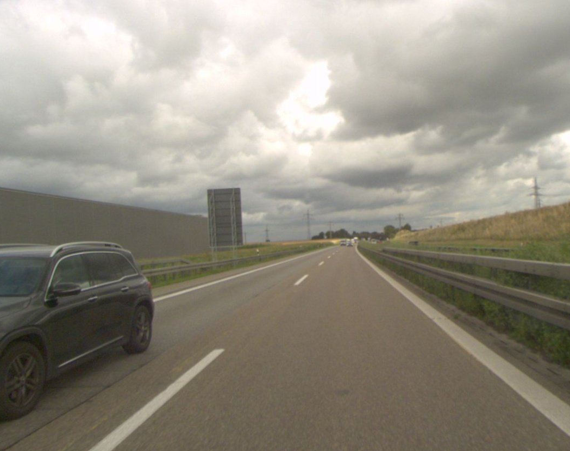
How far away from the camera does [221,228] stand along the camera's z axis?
50.9m

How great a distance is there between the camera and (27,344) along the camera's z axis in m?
5.10

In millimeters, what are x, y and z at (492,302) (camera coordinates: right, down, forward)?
(3569, 1321, 8024)

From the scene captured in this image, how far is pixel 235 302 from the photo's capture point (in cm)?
1497

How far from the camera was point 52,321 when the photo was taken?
554 centimetres

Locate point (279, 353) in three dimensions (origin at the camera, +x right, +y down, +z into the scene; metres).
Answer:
(-0.03, 1.98, 7.63)

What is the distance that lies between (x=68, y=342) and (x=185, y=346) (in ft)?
10.3

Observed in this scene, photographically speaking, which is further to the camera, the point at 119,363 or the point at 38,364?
the point at 119,363

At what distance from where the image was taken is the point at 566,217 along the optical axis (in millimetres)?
52475

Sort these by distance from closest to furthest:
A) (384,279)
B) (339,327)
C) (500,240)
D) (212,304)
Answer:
(339,327)
(212,304)
(384,279)
(500,240)

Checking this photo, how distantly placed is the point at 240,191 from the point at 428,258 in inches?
1436

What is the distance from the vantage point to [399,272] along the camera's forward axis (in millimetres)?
23072

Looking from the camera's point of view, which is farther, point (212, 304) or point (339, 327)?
point (212, 304)

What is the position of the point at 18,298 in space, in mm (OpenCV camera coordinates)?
(-3462, 993, 6969)

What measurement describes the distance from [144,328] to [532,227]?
61379 millimetres

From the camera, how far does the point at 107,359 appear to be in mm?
6603

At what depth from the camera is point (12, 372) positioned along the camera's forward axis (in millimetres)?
4905

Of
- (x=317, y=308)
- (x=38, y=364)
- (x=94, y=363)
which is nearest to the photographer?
(x=38, y=364)

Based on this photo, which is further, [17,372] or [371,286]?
[371,286]

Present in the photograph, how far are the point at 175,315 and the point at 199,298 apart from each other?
363 cm

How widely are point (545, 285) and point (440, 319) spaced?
3831 mm

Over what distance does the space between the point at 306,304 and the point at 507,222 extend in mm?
69626

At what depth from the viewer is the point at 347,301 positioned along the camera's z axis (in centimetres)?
1339
